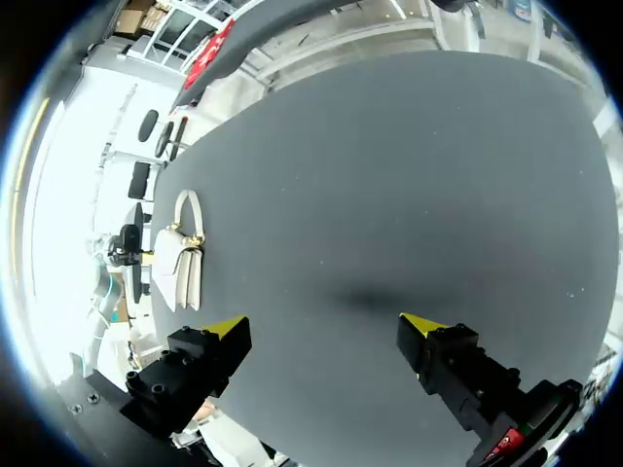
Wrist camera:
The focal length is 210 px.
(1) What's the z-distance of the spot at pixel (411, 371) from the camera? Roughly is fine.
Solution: The depth of the spot at pixel (411, 371) is 6 inches.
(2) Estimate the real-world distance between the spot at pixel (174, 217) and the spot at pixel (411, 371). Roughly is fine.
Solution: Between the spot at pixel (174, 217) and the spot at pixel (411, 371), the distance is 24 inches.
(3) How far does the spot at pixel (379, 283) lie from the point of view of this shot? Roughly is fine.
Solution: The depth of the spot at pixel (379, 283) is 7 inches.
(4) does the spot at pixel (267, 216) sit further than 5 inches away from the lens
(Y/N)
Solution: Y
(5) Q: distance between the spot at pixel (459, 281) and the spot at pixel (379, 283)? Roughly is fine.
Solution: The distance from the spot at pixel (459, 281) to the spot at pixel (379, 283) is 3 inches.
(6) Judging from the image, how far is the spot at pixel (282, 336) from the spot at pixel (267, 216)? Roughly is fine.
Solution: The real-world distance between the spot at pixel (282, 336) and the spot at pixel (267, 216) is approximately 6 inches.
